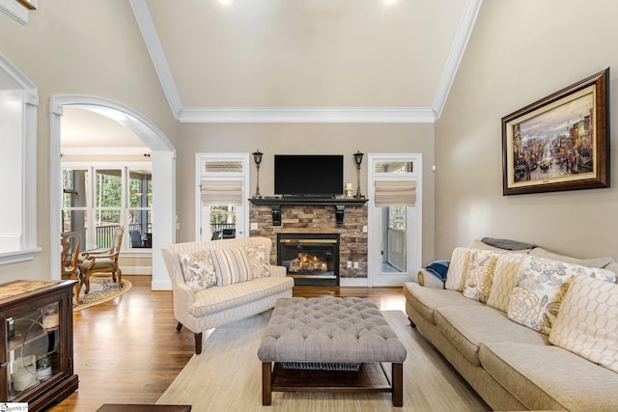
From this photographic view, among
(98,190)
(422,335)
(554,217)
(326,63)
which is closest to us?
(554,217)

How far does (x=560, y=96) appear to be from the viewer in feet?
7.94

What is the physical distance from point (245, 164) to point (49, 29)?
9.56 feet

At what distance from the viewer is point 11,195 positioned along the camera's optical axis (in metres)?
2.20

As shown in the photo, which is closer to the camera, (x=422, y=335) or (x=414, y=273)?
(x=422, y=335)

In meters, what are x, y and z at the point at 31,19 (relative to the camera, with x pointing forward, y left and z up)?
(2.25, 2.27, 1.52)

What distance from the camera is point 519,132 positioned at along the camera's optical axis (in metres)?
2.93

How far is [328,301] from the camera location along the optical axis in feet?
8.84

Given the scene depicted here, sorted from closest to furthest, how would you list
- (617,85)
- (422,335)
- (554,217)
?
1. (617,85)
2. (554,217)
3. (422,335)

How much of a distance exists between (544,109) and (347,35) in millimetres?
2602

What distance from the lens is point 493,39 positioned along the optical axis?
3.31 m

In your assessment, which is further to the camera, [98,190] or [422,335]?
[98,190]

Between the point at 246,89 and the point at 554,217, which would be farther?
the point at 246,89

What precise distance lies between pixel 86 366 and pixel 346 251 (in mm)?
3686

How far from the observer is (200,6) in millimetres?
3625

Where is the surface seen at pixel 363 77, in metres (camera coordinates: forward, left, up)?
(4.39, -0.87, 2.05)

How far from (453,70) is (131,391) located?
5.42 metres

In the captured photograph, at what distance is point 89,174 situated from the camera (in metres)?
5.98

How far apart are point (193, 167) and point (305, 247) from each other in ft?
8.19

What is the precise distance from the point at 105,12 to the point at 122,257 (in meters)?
4.53

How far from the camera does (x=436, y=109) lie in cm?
477

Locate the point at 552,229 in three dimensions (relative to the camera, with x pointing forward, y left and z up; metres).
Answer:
(2.57, -2.27, -0.22)

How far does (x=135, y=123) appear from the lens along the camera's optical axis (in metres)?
3.74
